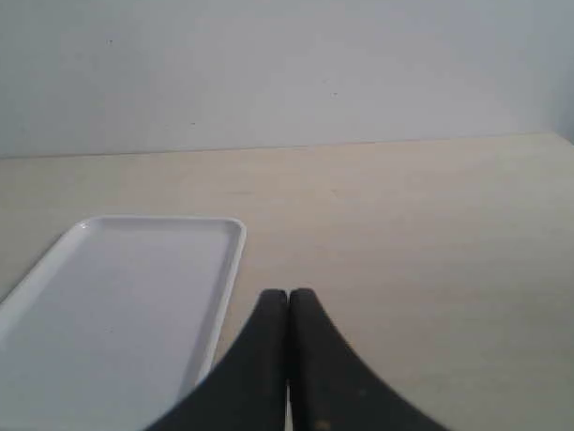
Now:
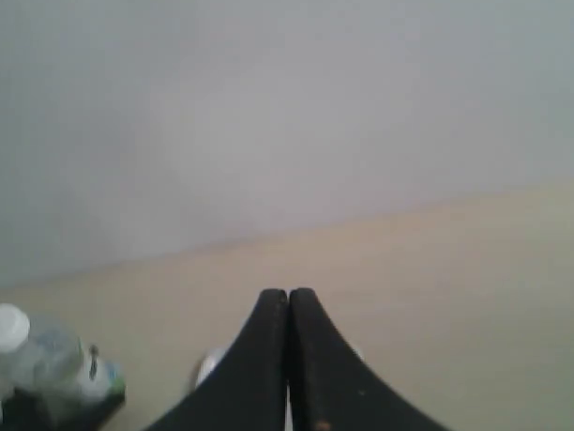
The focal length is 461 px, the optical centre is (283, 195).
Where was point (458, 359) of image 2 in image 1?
[336, 232]
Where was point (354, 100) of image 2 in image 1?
[283, 1]
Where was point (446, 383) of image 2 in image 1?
[322, 245]
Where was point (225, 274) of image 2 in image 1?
[119, 168]
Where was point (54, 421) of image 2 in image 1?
out of view
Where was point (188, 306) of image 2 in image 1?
[69, 184]
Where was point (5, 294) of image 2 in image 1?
out of view
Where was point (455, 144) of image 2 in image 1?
[365, 76]
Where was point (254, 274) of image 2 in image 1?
[150, 170]
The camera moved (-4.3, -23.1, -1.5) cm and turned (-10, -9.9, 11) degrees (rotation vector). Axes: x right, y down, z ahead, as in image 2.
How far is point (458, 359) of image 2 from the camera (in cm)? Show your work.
In image 1: (336, 232)
Lens distortion: small
With the camera's turn undone = (336, 232) rotated by (10, 9.9, -11) degrees = (418, 132)
Disparity in y = 132 - 359 = -227 px
Pixels from centre = 132 - 195 = -63 px
Depth = (focal length · move down - pixels from centre · move ahead) / disparity = (461 · (-23.1) - (-63) · (-1.5)) / (-227) = (-10649.1 - 94.5) / (-227) = -10743.6 / (-227) = 47.3 cm
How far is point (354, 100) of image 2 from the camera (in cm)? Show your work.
In image 1: (283, 1)
Lens distortion: small
With the camera's turn undone = (283, 1) rotated by (10, 9.9, -11) degrees = (317, -108)
Disparity in y = -108 - 100 = -208 px
Pixels from centre = -108 - 195 = -303 px
Depth = (focal length · move down - pixels from centre · move ahead) / disparity = (461 · (-23.1) - (-303) · (-1.5)) / (-208) = (-10649.1 - 454.5) / (-208) = -11103.6 / (-208) = 53.4 cm
